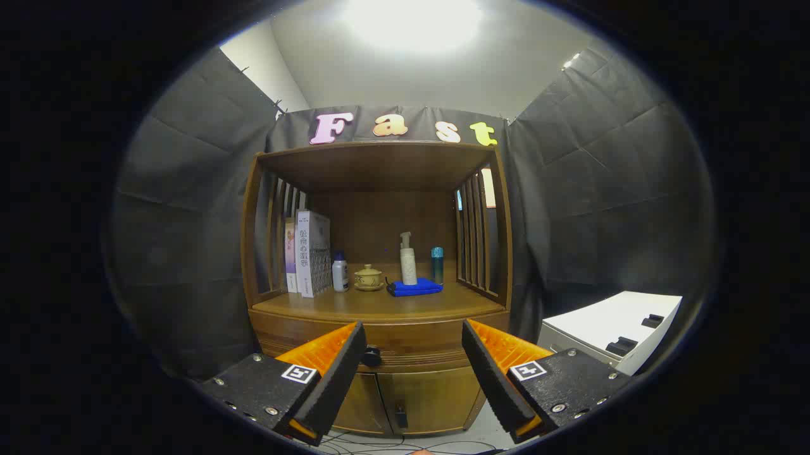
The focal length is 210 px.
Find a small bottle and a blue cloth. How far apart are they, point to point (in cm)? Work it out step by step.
Small bottle: at (338, 267), depth: about 54.6 cm
Blue cloth: at (426, 286), depth: about 53.7 cm
Gap across the image: about 24.7 cm
Depth gap = 54.6 - 53.7 = 0.9 cm
Distance = sqrt(gap across the image^2 + depth gap^2) = sqrt(24.7^2 + 0.9^2) = 24.7 cm
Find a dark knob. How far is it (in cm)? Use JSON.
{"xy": [369, 359], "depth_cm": 30.0}
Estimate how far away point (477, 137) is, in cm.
130.2
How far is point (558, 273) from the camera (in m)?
0.875
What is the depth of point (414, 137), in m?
1.238
